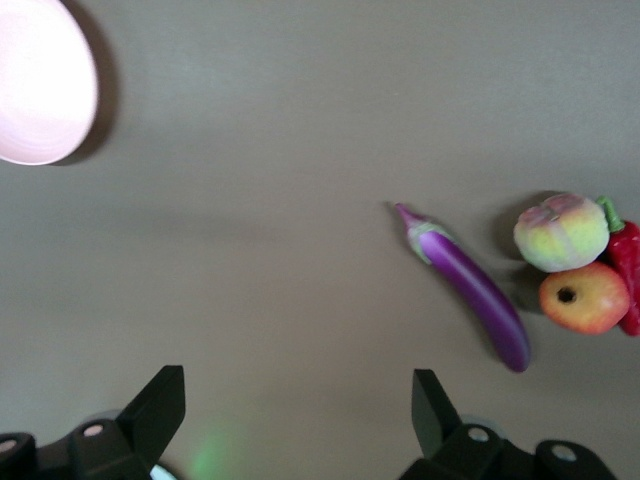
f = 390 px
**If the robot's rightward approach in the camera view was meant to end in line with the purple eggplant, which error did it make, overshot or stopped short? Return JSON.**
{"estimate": "stopped short"}

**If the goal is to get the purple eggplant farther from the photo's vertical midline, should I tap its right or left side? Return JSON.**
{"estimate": "left"}

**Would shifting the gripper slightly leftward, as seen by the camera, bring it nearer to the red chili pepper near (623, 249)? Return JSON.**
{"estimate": "no"}

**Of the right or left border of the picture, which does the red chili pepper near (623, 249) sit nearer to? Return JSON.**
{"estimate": "right"}

